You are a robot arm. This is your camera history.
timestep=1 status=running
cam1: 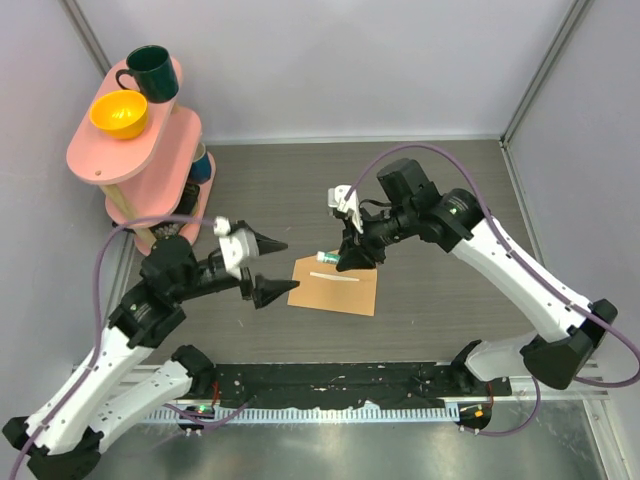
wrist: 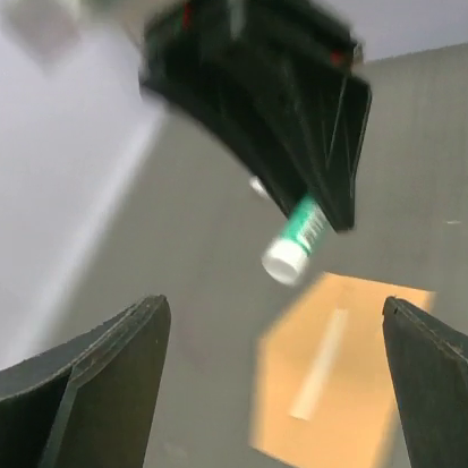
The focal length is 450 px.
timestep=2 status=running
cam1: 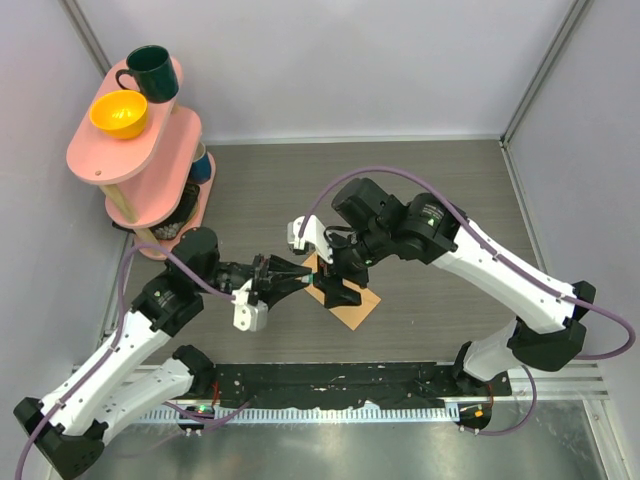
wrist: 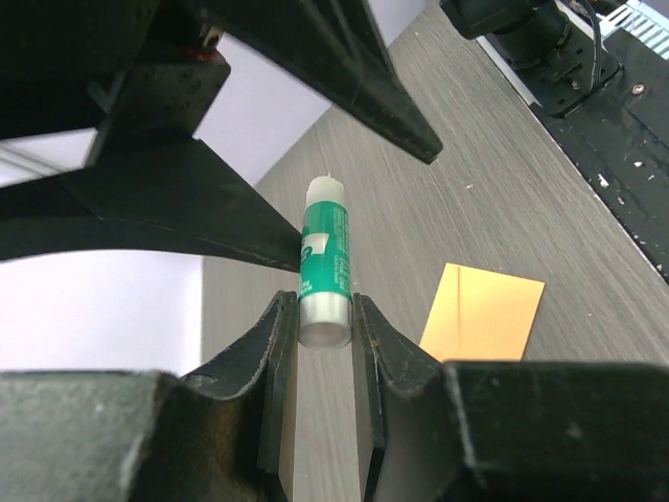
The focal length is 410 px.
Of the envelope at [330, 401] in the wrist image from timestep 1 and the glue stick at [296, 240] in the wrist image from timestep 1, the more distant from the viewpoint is the envelope.
